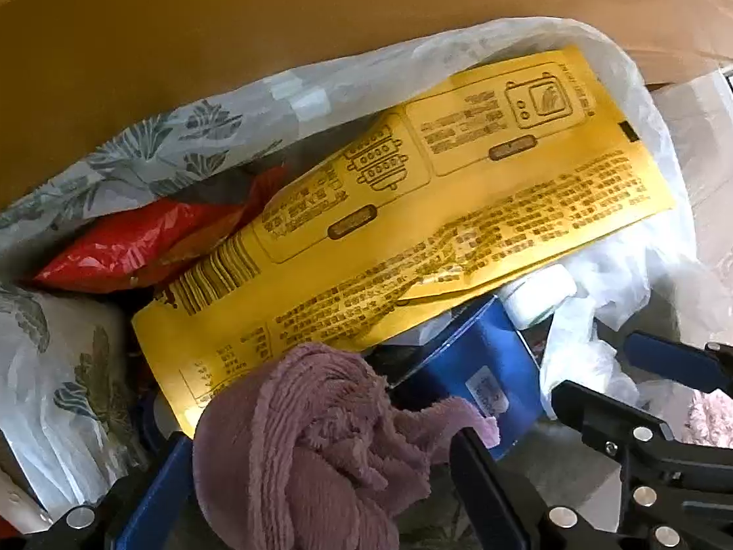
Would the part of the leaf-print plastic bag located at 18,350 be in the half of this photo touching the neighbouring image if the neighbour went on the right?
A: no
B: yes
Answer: A
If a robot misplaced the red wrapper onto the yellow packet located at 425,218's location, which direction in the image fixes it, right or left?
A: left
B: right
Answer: A
